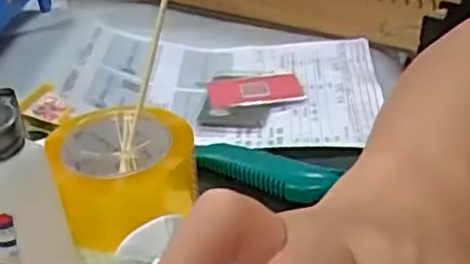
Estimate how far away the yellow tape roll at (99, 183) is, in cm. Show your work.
Edges: (44, 146), (194, 146)
True size ≈ 11.1 cm
Apparent size = 194 - 44 = 150 px
Focal length ≈ 660 px
Distance = focal length × true size / apparent size = 660 × 11.1 / 150 = 48.8 cm
